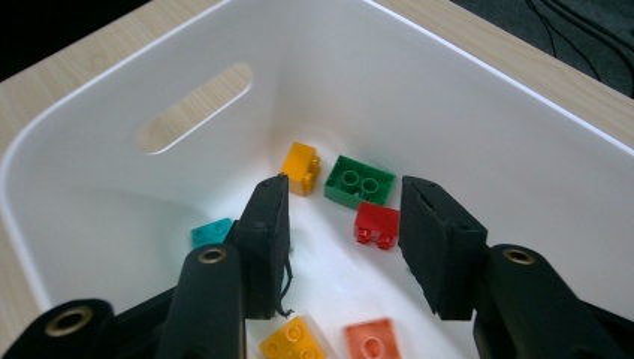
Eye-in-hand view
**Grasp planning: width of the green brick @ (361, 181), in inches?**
Around 1.8in

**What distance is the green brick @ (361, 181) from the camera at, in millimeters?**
Around 254mm

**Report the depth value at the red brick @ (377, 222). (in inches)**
Around 8.9in

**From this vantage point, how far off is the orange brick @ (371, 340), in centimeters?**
Around 21.6cm

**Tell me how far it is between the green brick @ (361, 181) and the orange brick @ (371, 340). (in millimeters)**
Around 112mm

